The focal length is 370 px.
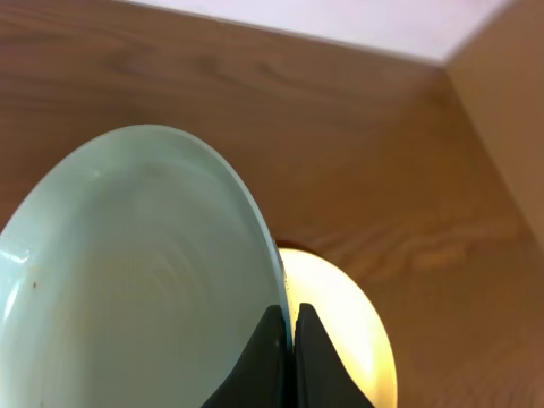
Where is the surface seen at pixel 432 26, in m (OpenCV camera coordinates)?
(0.252, -0.279, 0.563)

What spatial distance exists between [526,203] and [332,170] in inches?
13.87

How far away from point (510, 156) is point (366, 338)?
0.427 metres

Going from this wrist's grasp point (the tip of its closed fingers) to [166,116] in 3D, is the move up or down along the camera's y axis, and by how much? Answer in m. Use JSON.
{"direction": "up", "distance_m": 0.122}

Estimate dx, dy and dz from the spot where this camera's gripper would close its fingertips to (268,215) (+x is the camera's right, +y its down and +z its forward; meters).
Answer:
(-0.007, -0.023, 0.264)

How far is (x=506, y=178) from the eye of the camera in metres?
0.574

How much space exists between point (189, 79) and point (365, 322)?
1.018 feet

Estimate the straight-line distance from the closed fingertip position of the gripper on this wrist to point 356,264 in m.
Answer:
0.291

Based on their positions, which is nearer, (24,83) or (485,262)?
(24,83)

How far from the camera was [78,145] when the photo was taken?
12.64 inches

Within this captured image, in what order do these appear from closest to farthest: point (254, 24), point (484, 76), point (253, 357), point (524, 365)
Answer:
point (253, 357)
point (524, 365)
point (254, 24)
point (484, 76)

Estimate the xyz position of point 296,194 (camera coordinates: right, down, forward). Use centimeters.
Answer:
(2.6, -1.0, 38.6)

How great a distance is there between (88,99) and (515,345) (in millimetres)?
521

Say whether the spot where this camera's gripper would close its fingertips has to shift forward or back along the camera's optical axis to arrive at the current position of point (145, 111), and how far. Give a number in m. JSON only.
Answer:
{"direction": "forward", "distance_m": 0.269}

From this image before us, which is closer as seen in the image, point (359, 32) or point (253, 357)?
point (253, 357)

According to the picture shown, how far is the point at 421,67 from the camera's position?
0.626m

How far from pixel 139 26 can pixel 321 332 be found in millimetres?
434

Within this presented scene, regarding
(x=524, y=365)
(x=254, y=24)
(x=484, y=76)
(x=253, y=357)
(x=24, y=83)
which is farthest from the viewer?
(x=484, y=76)

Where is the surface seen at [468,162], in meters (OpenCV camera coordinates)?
(0.299, -0.063, 0.546)

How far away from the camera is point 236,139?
389mm

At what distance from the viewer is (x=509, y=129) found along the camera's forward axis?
22.31 inches

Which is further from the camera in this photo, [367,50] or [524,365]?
[367,50]

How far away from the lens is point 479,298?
16.55 inches

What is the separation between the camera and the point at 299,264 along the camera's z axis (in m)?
0.342

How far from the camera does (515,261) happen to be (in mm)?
478

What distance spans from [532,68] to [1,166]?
26.35 inches

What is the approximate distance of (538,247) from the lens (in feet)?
1.696
